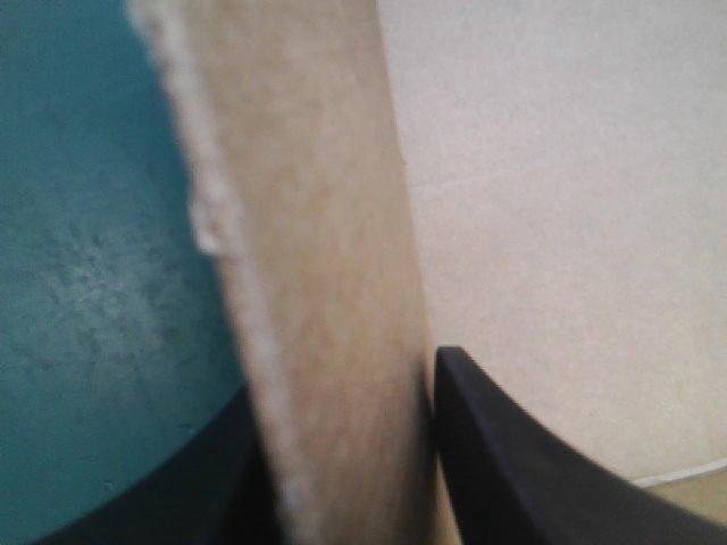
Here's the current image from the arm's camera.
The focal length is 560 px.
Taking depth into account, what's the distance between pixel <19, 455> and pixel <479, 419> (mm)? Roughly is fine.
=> 178
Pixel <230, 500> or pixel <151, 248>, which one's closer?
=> pixel <230, 500>
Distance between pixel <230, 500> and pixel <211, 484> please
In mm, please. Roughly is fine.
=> 5
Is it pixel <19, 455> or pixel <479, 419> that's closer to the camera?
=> pixel <479, 419>
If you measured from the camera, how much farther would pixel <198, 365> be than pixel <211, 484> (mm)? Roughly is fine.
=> 111
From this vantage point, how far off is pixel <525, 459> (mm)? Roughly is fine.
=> 76
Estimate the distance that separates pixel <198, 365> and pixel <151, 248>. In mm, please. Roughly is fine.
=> 42
